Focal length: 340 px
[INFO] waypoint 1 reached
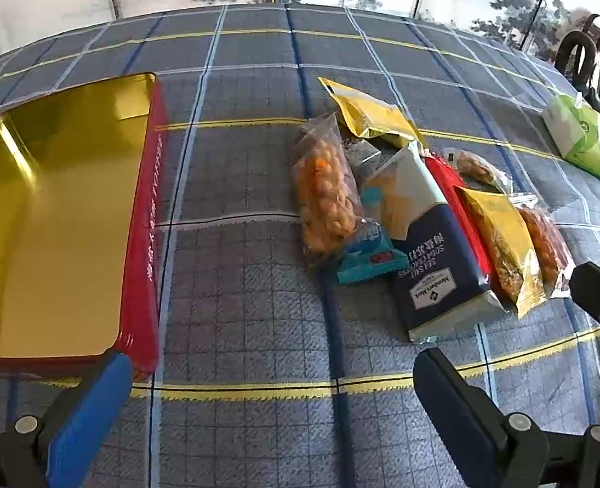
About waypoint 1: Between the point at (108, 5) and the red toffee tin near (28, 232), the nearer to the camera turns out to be the red toffee tin near (28, 232).
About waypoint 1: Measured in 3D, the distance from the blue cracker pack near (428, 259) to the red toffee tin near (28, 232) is 292 mm.
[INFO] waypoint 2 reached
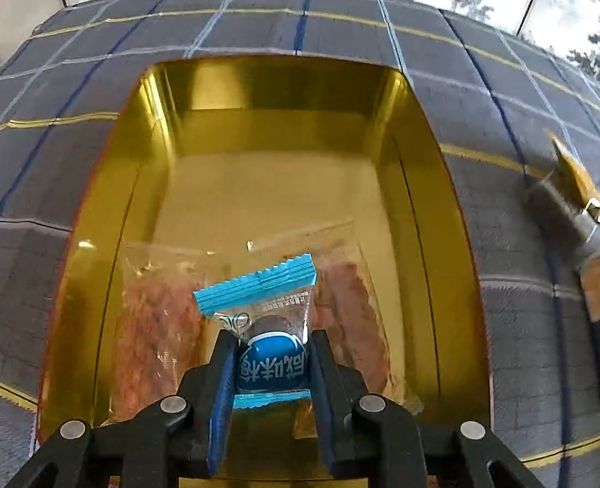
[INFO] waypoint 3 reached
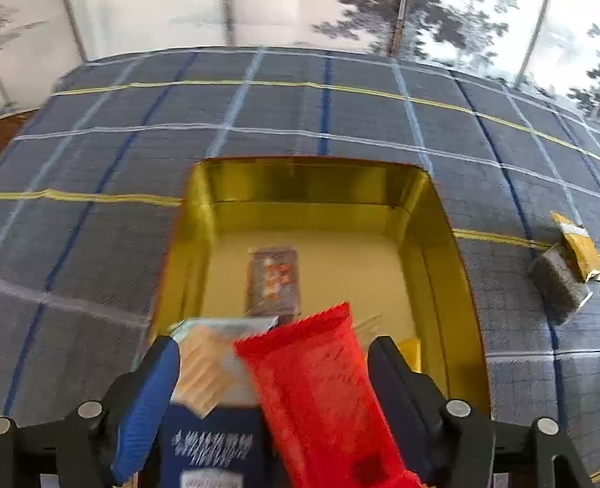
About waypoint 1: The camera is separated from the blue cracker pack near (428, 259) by 187 mm.
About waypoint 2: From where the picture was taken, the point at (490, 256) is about 194 mm away.
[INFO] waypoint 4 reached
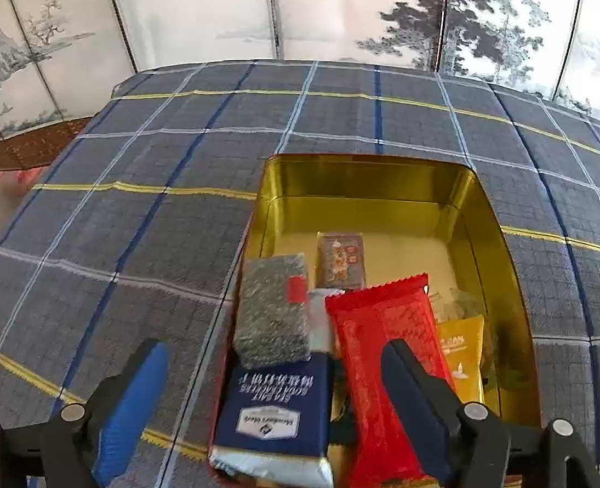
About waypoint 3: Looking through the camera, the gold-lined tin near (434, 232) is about 229 mm away.
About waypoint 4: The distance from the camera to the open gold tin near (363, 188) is 284 mm.
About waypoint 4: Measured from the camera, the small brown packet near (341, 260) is 230 mm away.
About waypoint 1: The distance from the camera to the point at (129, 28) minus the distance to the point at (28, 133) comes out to 169 mm.
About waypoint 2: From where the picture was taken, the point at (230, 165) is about 213 mm away.
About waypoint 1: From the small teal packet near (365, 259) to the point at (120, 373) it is 149 mm.
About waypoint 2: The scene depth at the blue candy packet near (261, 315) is 114 mm.
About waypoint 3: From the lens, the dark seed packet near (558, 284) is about 218 mm away.
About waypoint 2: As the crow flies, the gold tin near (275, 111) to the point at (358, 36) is 176 mm.
